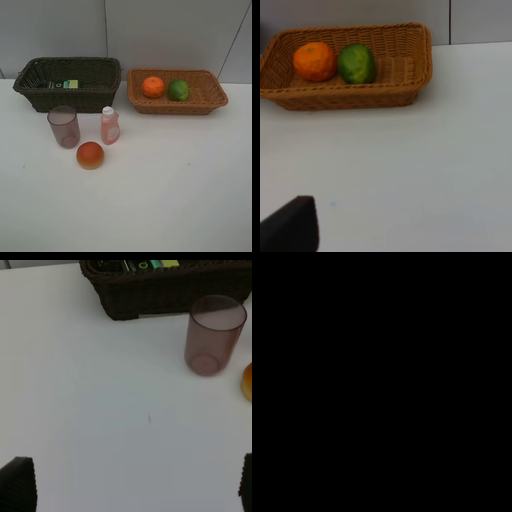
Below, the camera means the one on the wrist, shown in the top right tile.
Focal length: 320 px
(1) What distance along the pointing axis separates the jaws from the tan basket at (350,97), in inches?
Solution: Roughly 14.9 in.
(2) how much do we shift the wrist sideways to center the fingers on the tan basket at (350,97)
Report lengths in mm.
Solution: Best guess: 124 mm to the left.
